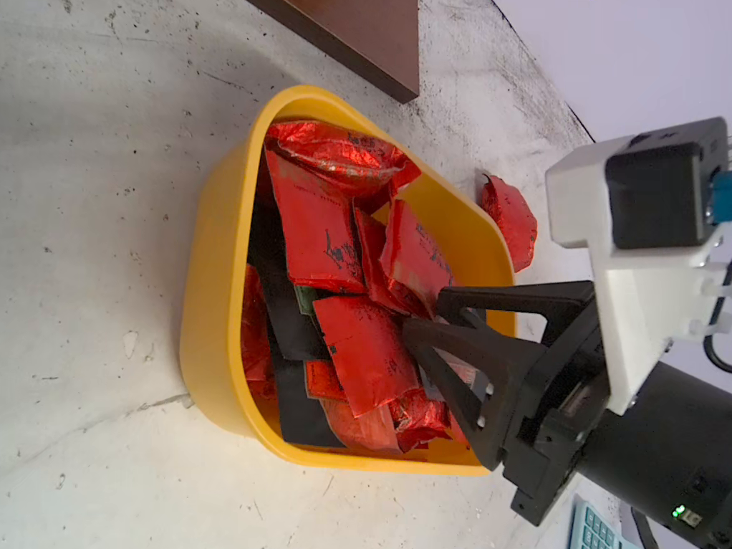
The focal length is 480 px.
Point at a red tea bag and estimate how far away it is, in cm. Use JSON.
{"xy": [375, 368], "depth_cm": 23.2}
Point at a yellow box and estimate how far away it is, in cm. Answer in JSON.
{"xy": [466, 234], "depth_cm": 34.4}
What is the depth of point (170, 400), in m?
0.235
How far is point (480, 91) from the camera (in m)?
0.487
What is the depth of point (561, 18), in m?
0.533
